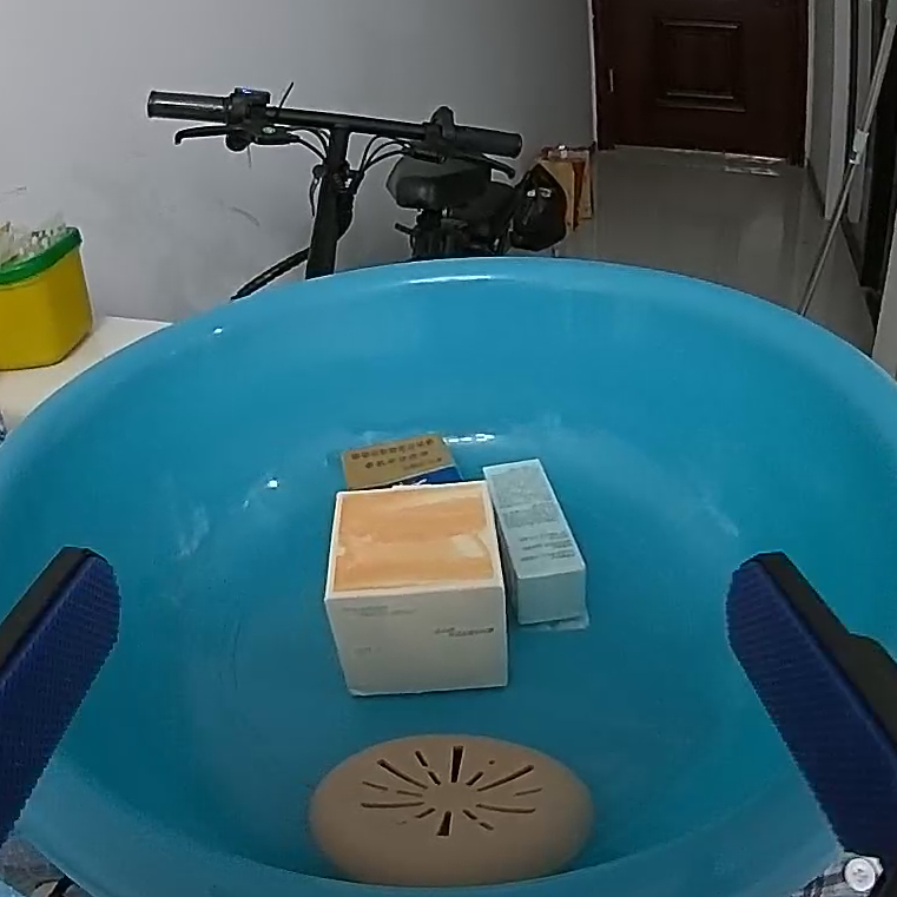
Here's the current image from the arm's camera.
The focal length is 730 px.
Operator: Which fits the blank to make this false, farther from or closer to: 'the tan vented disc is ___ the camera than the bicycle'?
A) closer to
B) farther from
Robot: B
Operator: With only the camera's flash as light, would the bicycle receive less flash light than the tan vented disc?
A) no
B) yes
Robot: B
